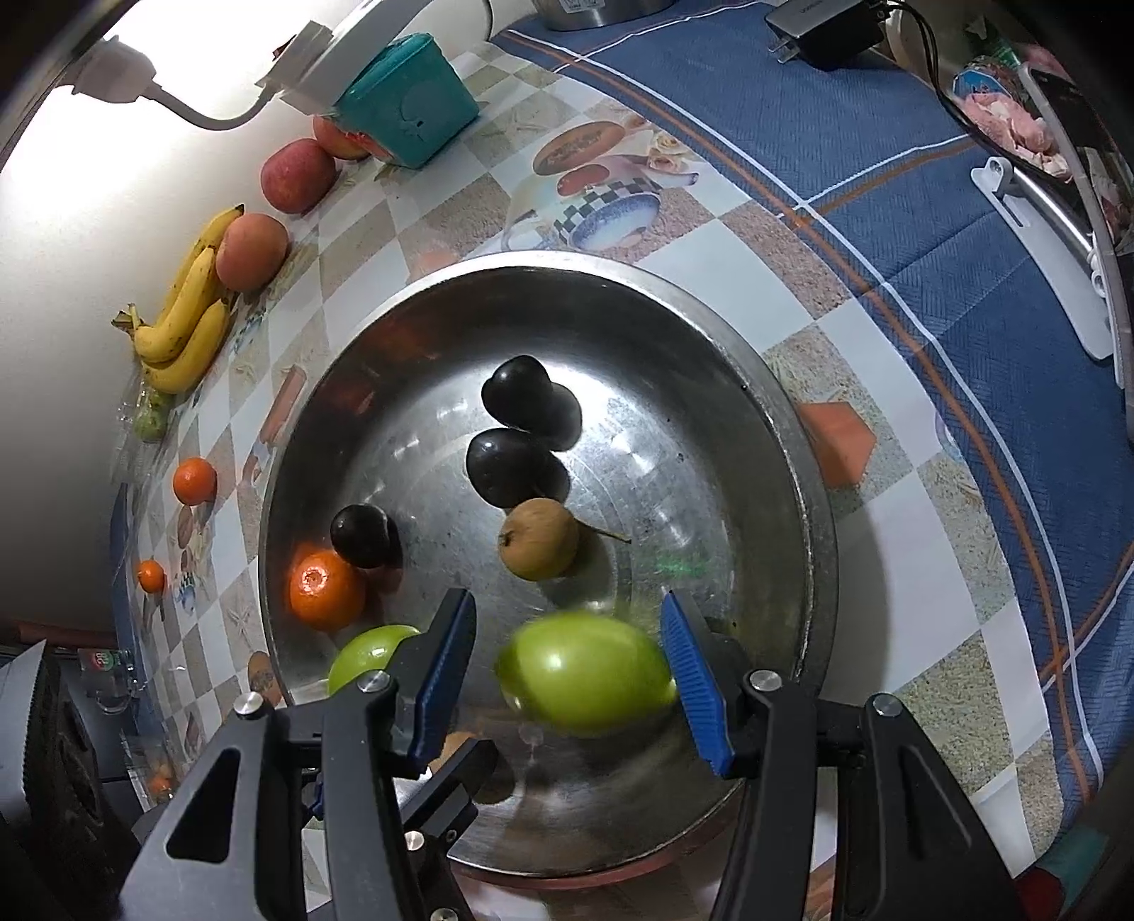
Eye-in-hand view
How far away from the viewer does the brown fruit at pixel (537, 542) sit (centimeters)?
13.1 cm, roughly.
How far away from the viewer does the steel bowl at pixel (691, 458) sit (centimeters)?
13.7 cm, roughly.
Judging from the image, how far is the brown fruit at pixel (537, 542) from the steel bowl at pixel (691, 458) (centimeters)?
Somewhere around 5.6 cm.
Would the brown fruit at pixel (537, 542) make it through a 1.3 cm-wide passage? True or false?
false
